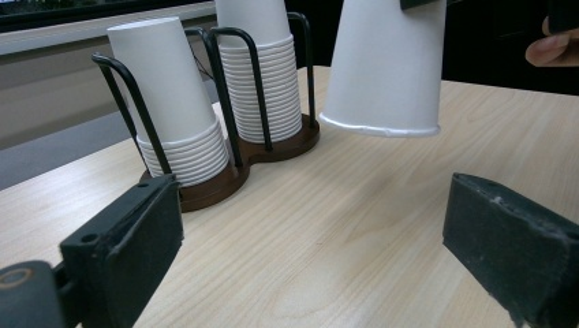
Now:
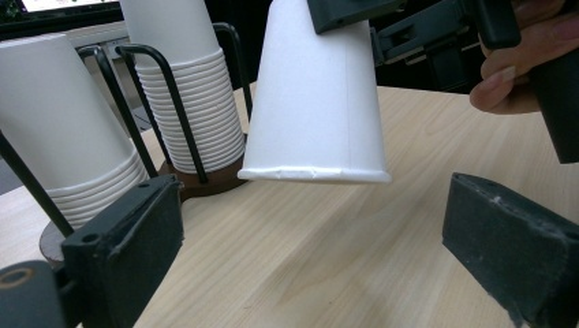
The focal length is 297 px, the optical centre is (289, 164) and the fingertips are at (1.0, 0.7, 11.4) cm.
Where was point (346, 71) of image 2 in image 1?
[422, 42]
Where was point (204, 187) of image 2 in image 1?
[269, 155]
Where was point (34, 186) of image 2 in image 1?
[154, 137]
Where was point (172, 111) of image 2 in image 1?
[249, 86]
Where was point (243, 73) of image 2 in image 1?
[309, 56]
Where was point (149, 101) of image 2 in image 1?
[227, 77]
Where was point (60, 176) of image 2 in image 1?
[169, 132]
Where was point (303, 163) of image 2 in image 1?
[379, 123]
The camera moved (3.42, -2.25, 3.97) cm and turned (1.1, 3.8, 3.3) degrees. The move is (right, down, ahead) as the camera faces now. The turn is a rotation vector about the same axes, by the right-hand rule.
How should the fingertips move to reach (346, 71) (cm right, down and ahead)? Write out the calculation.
In image 1: (422, 42)
Lens distortion: small
With the camera's turn undone = (422, 42) rotated by (-1.1, -3.8, -3.3) degrees = (391, 45)
Parallax in x = 391 - 346 = 45 px
Pixels from centre = 391 - 289 = 102 px
Depth = (focal length * move right - pixels from centre * move ahead) / parallax = (297 * 3.42 - 102 * 3.97) / 45 = (1015.74 - 404.94) / 45 = 610.8 / 45 = 13.6 cm
Right of the camera = (x - centre x) * depth / focal length = (346 - 289) * 13.6 / 297 = 2.6 cm
Down from the camera = (y - centre y) * depth / focal length = (71 - 164) * 13.6 / 297 = -4.3 cm
Offset = (right, down, depth) - fingertips = (2.6, -4.3, 13.6) - (1.0, 0.7, 11.4) = (1.6, -5.0, 2.2) cm
Between the fingers? no
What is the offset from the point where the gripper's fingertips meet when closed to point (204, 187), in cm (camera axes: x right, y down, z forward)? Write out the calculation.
In image 1: (269, 155)
Lens distortion: small
With the camera's turn undone = (269, 155) rotated by (-1.1, -3.8, -3.3) degrees = (249, 162)
Parallax in x = 249 - 204 = 45 px
Pixels from centre = 249 - 289 = -40 px
Depth = (focal length * move right - pixels from centre * move ahead) / parallax = (297 * 3.42 - (-40) * 3.97) / 45 = (1015.74 - (-158.8)) / 45 = 1174.54 / 45 = 26.1 cm
Right of the camera = (x - centre x) * depth / focal length = (204 - 289) * 26.1 / 297 = -7.5 cm
Down from the camera = (y - centre y) * depth / focal length = (187 - 164) * 26.1 / 297 = 2.0 cm
Offset = (right, down, depth) - fingertips = (-7.5, 2.0, 26.1) - (1.0, 0.7, 11.4) = (-8.5, 1.3, 14.7) cm
Between the fingers? no
